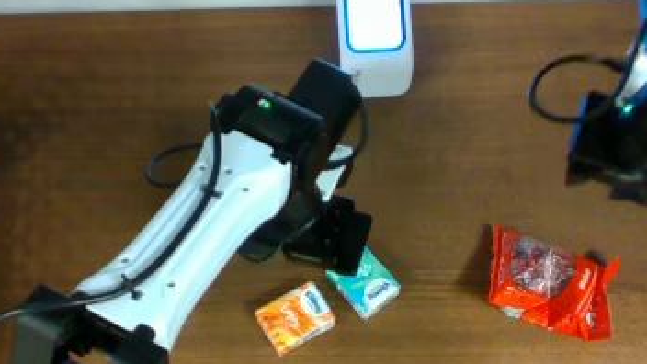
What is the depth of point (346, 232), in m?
0.77
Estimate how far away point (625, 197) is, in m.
0.76
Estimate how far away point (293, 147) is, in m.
0.59
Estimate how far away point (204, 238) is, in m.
0.54
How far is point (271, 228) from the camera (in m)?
0.74
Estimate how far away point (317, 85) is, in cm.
68.7
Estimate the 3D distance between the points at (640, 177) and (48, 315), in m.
0.49
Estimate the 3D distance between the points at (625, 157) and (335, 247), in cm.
25.7
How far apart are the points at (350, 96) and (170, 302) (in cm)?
28.7
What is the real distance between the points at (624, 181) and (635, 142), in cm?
4.8
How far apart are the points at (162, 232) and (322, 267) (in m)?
0.26
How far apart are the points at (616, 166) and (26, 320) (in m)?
0.48
